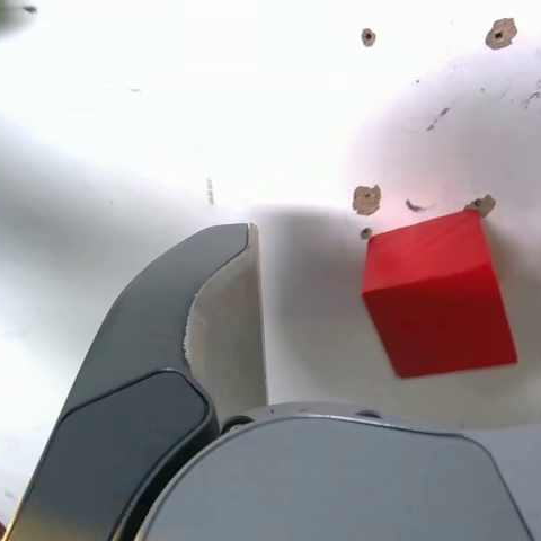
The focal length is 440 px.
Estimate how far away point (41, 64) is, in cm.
17.6
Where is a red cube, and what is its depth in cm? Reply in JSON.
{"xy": [431, 290], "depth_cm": 13.6}
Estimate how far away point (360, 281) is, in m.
0.19
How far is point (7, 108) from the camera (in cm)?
19.2
